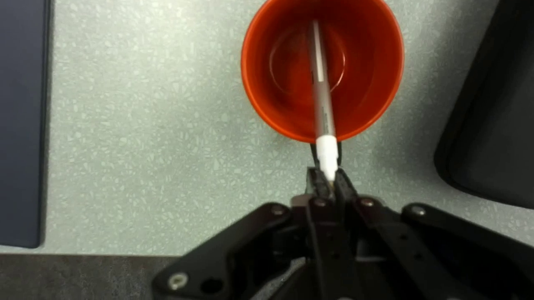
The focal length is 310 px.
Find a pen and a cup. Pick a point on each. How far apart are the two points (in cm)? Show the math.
Pen: at (325, 130), depth ≈ 17.6 cm
Cup: at (362, 36), depth ≈ 19.1 cm
Gap across the image ≈ 6.5 cm
Depth gap = 19.1 − 17.6 = 1.5 cm
Distance = √(gap across the image² + depth gap²) = √(6.5² + 1.5²) = 6.7 cm
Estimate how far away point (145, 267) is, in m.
1.17
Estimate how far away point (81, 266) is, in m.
1.17
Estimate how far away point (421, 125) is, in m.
0.26
